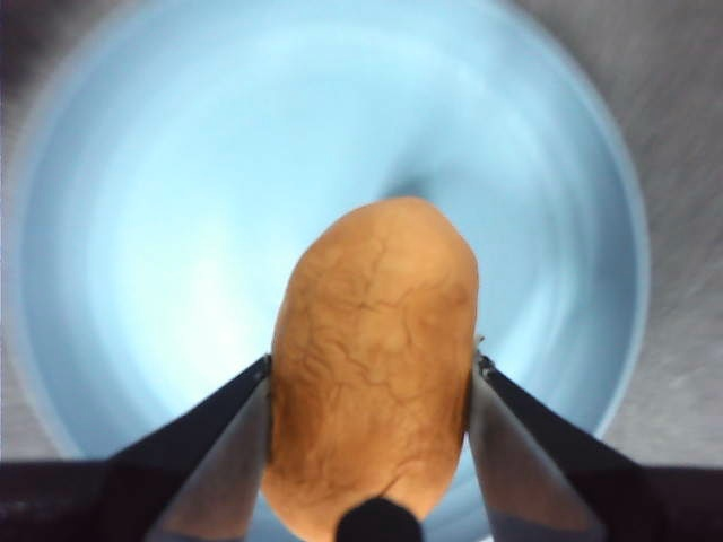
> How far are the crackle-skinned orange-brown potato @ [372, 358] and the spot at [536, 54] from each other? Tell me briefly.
Looks like 10.7 cm.
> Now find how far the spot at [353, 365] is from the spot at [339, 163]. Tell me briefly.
~9.1 cm
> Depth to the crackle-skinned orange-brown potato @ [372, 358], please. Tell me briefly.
The depth is 10.3 cm.
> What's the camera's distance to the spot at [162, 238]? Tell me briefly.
The depth is 18.0 cm.
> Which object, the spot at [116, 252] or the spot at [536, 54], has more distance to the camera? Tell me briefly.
The spot at [116, 252].
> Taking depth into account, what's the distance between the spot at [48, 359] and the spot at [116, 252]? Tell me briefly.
Estimated: 4.2 cm.
